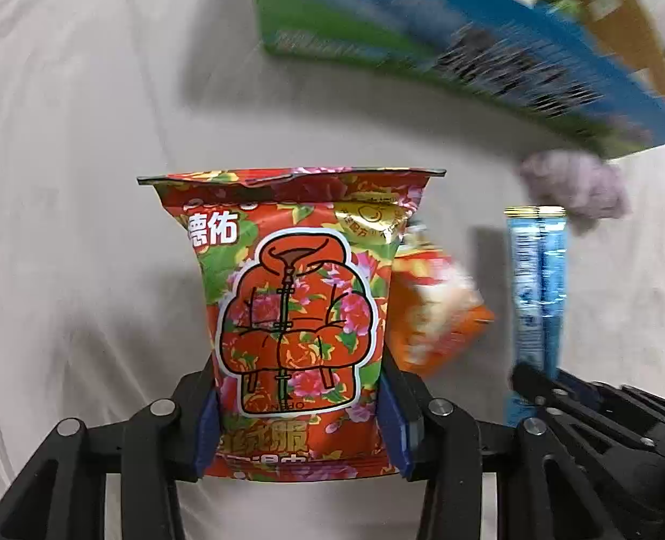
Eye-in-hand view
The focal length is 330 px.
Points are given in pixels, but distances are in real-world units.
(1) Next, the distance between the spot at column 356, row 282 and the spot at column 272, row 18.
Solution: 0.144 meters
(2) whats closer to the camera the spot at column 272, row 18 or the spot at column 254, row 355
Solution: The spot at column 254, row 355
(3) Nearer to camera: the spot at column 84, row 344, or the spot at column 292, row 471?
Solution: The spot at column 292, row 471
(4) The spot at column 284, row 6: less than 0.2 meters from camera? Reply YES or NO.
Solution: YES
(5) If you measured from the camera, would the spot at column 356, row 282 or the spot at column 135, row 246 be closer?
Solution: The spot at column 356, row 282
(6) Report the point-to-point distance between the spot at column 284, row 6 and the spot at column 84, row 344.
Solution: 0.226 meters
